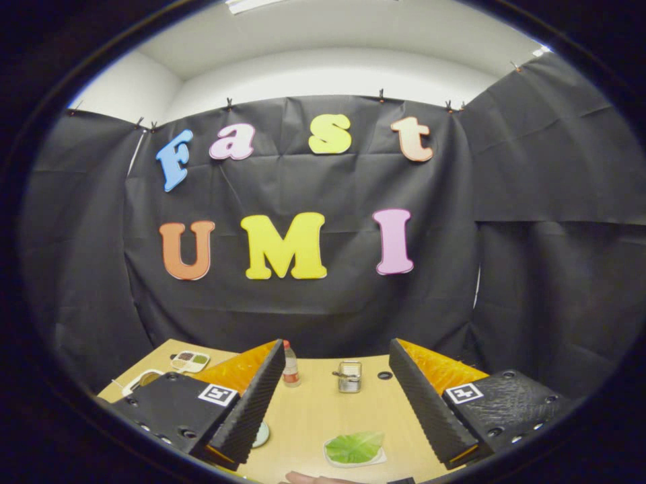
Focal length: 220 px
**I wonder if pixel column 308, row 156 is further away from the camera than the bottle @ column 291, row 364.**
yes

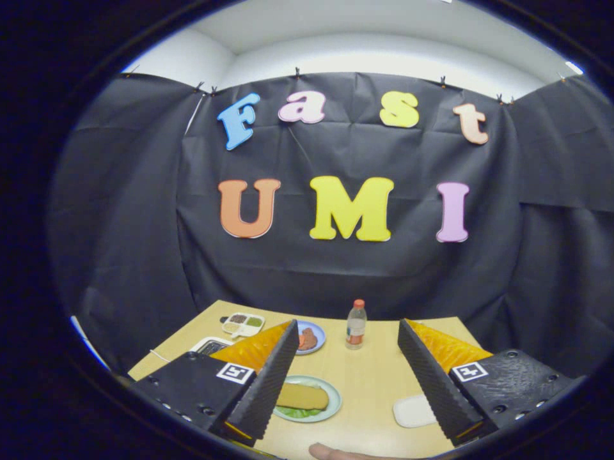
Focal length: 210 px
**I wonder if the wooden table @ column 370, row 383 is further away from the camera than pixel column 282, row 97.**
no

